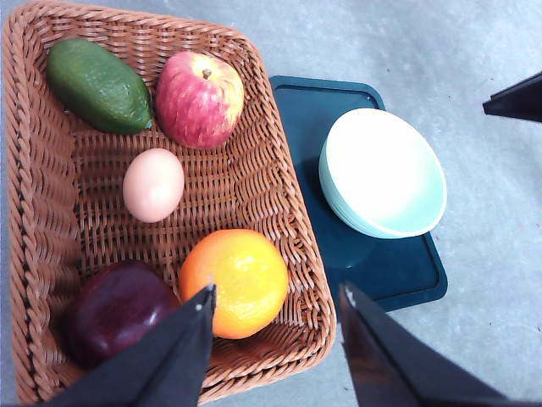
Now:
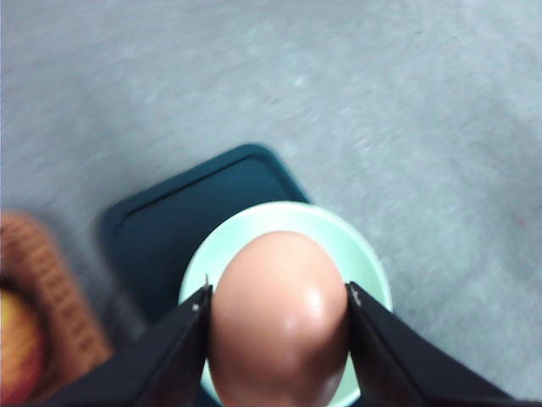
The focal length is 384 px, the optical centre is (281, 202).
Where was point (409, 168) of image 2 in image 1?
[461, 154]
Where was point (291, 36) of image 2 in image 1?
[409, 35]
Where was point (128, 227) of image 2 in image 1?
[279, 94]
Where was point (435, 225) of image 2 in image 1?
[467, 196]
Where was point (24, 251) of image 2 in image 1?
[250, 60]
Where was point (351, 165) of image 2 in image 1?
[425, 133]
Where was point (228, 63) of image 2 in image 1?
[364, 30]
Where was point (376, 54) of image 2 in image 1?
[461, 75]
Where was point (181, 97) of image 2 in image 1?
[329, 35]
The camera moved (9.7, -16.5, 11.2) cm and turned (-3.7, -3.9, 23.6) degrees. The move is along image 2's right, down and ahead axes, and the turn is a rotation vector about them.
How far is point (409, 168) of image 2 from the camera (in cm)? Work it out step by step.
Match in image 1: (461, 154)
Lens distortion: small
Corrected for the turn = (461, 154) rotated by (3.7, 3.9, -23.6) degrees = (455, 50)
Parallax in y = 50 - 168 = -118 px
Pixels from centre = 50 - 202 = -152 px
Depth = (focal length × move down - pixels from centre × move ahead) / parallax = (384 × (-16.5) - (-152) × 11.2) / (-118) = (-6336 - (-1702.4)) / (-118) = -4633.6 / (-118) = 39.3 cm
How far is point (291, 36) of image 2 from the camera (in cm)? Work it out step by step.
Match in image 1: (409, 35)
Lens distortion: small
Corrected for the turn = (409, 35) rotated by (3.7, 3.9, -23.6) degrees = (355, -44)
Parallax in y = -44 - 36 = -80 px
Pixels from centre = -44 - 202 = -246 px
Depth = (focal length × move down - pixels from centre × move ahead) / parallax = (384 × (-16.5) - (-246) × 11.2) / (-80) = (-6336 - (-2755.2)) / (-80) = -3580.8 / (-80) = 44.8 cm
